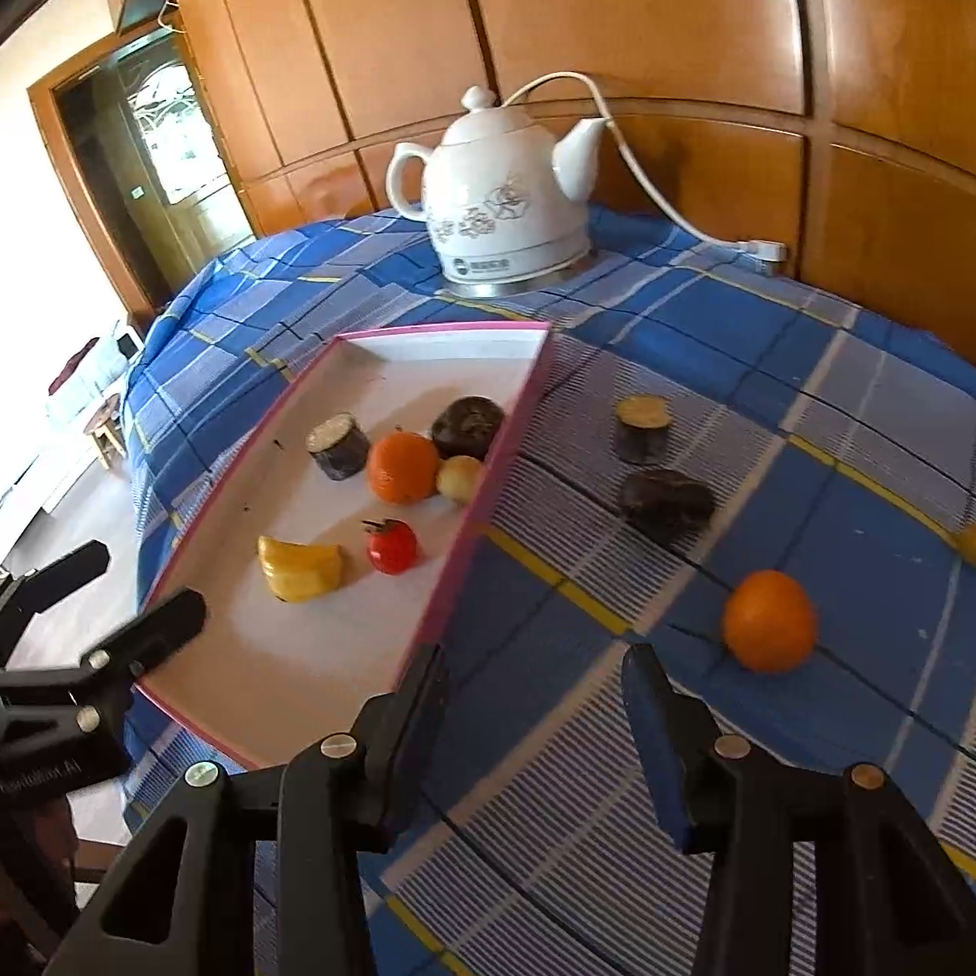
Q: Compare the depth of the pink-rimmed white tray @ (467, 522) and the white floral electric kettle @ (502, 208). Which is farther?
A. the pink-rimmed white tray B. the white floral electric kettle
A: B
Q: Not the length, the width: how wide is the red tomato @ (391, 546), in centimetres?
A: 2.6 cm
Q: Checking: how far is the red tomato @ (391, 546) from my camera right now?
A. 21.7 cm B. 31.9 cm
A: A
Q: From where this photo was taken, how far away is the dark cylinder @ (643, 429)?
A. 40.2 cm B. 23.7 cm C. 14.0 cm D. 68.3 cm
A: B
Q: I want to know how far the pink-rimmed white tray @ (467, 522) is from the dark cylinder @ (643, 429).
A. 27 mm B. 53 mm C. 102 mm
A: C
